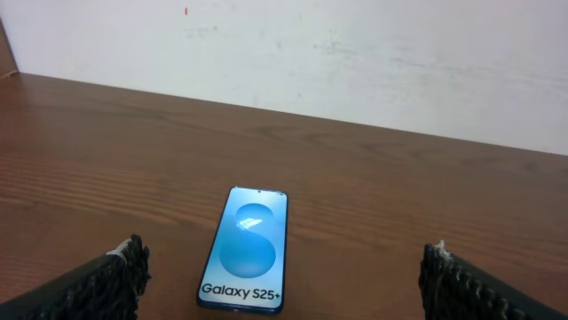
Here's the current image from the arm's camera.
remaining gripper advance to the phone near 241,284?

0.112 metres

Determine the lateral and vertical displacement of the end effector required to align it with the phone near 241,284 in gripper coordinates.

left: 0.039 metres and down: 0.140 metres

